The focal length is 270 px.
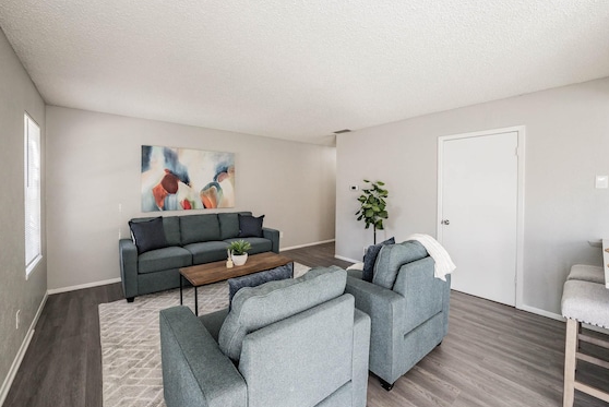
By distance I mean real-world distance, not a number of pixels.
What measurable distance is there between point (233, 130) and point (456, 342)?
463 cm

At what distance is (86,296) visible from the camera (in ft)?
11.7

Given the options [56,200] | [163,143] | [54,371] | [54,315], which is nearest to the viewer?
[54,371]

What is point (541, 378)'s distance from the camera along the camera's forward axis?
6.55 feet

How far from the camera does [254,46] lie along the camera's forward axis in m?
2.13

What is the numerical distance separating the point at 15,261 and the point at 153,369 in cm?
140

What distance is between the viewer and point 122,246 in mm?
3479

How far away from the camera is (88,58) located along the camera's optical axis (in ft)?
7.70

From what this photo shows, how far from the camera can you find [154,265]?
343cm

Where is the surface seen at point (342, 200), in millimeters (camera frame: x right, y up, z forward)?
(753, 67, 5367)

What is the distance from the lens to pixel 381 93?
10.2 ft

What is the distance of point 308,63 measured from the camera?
242 centimetres

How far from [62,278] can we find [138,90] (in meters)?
2.75

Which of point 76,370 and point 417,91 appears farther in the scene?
point 417,91

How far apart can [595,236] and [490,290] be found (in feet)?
3.96

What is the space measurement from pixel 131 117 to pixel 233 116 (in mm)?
1520

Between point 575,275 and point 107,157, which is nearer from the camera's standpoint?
point 575,275

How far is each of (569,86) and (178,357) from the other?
13.8ft

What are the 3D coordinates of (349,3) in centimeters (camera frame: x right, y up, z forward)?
(27, 119, 162)

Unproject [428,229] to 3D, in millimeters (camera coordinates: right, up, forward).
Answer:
(1848, -388, 4017)

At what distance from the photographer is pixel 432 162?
393 centimetres

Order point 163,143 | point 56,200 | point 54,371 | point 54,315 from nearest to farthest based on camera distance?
1. point 54,371
2. point 54,315
3. point 56,200
4. point 163,143
